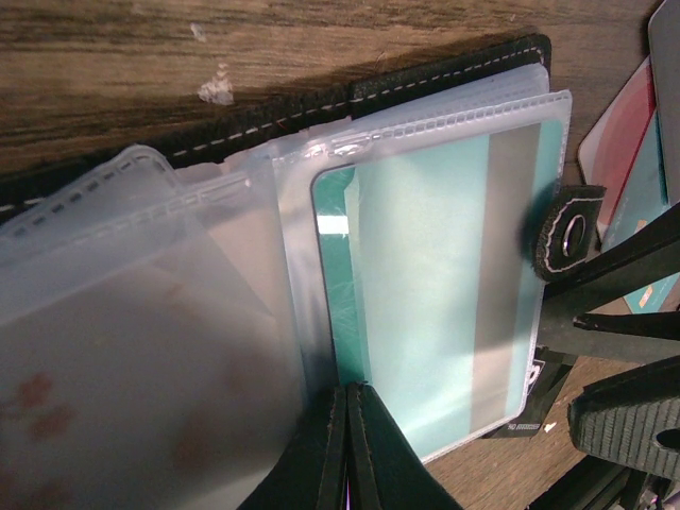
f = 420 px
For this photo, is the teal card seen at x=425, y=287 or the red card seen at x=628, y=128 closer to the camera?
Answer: teal card
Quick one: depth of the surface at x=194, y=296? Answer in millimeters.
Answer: 66
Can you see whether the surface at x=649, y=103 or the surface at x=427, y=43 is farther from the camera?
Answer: surface at x=649, y=103
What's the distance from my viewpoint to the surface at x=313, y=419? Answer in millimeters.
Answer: 74
